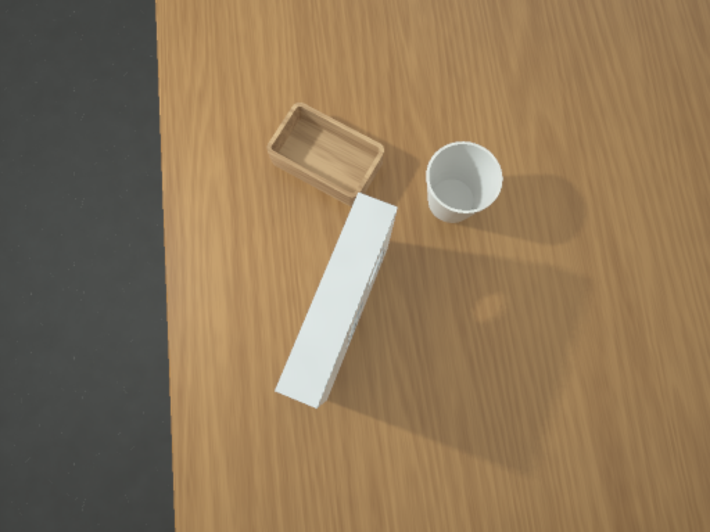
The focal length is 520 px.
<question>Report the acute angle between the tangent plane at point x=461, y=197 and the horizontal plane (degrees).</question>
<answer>~0 deg</answer>
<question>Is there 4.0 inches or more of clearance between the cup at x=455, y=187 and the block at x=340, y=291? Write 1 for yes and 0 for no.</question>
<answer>0</answer>
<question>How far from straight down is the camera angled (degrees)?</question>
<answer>~12 deg</answer>
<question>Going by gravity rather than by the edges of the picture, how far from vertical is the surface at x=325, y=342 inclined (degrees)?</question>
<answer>~90 deg</answer>
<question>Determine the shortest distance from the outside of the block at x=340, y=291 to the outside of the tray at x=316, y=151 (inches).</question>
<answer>~1.5 inches</answer>
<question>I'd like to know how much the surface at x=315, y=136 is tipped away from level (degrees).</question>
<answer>~1 deg</answer>
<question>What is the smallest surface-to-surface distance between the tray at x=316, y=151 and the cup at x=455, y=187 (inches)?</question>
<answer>~2.5 inches</answer>
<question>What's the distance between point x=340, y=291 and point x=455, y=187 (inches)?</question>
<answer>~10.2 inches</answer>
